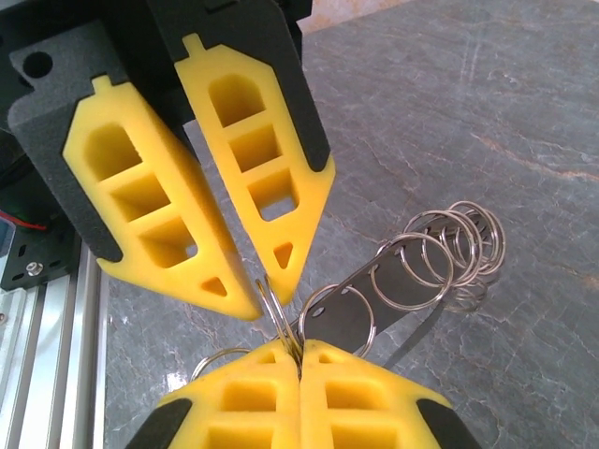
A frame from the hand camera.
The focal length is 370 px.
What's the as-the-crow-flies distance from the surface at (55, 302) to the surface at (304, 346)?
I'd say 13.2 inches.
Figure out the depth difference between the surface at (132, 376) and the closer surface at (304, 346)
I'd say 7.3 inches.
please estimate depth for the surface at (249, 188)
Approximately 3.5 inches.
What is the depth value of the surface at (60, 290)?
13.3 inches from the camera.
Work out which of the surface at (194, 106) and the surface at (267, 425) is closer to the camera.
The surface at (267, 425) is in front.
How far from the camera would you say the surface at (55, 302) is?
The depth is 13.0 inches.
